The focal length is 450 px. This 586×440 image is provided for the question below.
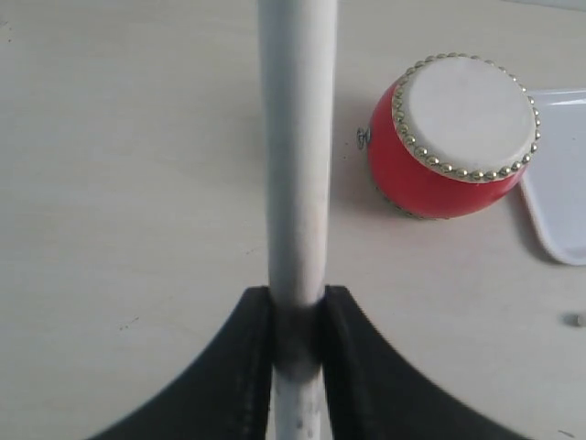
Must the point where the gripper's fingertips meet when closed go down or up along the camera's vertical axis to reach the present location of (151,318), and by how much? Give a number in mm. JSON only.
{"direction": "down", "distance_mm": 70}

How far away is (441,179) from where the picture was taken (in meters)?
0.357

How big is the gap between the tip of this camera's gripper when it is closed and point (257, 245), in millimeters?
302

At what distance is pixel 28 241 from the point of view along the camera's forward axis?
1.333ft

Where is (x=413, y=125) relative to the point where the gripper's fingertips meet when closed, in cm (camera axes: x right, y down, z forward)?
(9.6, -9.1, 23.9)

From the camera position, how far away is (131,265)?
40.4cm

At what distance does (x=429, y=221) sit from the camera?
0.441 m

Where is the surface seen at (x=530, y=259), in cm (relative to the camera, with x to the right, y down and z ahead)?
(22.8, 5.7, 43.3)

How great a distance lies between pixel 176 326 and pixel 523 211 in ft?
1.147

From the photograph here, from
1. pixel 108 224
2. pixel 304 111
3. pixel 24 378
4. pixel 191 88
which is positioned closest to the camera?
pixel 304 111

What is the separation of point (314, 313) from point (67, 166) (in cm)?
40.4

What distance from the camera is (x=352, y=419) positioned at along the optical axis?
0.227ft

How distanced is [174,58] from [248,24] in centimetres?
9.6

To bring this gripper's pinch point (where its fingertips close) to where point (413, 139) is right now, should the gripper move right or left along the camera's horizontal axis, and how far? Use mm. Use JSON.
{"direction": "right", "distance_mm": 95}

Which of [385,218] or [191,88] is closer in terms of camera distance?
[385,218]

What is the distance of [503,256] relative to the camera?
433mm

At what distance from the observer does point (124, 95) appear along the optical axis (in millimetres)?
474

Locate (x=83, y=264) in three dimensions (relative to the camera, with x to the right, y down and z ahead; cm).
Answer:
(-18.3, 5.7, 40.2)

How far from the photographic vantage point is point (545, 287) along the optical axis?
42.3cm

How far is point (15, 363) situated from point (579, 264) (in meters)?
0.503

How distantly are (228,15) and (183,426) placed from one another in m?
0.531

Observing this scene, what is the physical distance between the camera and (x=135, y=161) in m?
0.445

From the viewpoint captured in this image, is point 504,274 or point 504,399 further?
point 504,274

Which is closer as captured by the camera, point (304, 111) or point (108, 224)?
point (304, 111)

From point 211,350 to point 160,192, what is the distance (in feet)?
1.204

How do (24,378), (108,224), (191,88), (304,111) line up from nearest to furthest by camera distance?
1. (304,111)
2. (24,378)
3. (108,224)
4. (191,88)

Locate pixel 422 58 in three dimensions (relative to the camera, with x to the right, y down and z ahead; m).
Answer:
(0.152, -0.163, 0.523)
